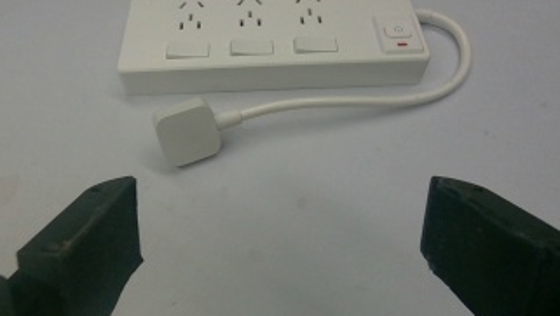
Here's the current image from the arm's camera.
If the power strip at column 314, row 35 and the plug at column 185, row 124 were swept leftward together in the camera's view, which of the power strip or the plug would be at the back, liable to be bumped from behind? the power strip
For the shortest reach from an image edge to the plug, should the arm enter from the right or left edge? left
